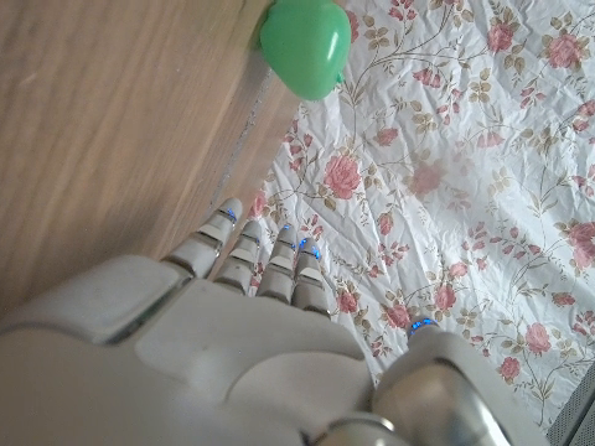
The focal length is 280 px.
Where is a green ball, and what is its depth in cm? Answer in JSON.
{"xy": [306, 46], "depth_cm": 21.3}
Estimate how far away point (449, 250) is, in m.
0.588
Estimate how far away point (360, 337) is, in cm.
60.5
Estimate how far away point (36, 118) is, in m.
0.093
